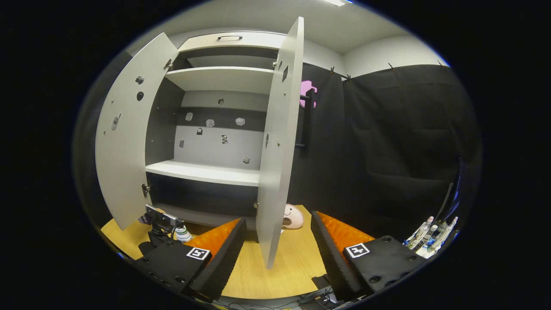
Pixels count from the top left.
camera to the surface at <295, 96> distance pls
Use centimetres.
=> ~20.6 cm
How far into the scene is the pink soft toy @ <292, 216>, counting from the camera? Use centimetres.
=> ~73.8 cm
Compute the depth of the surface at <217, 134> in camera coordinates. Use centimetres.
=> ~72.0 cm
What's the z-distance of the surface at <230, 201> from the camera? Use centimetres.
=> ~75.9 cm
depth check: the surface at <337, 162> beyond the surface at <213, 200>? Write 1 for yes and 0 for no.
=> 1
please estimate depth for the surface at <161, 199>
Use centimetres.
=> ~51.3 cm
Can you tell how far the surface at <213, 180> is from the camera? Use centimetres.
=> ~45.6 cm
What is the Euclidean distance between the surface at <213, 200> and the surface at <230, 201>? Use centimetres.
=> ~10.9 cm
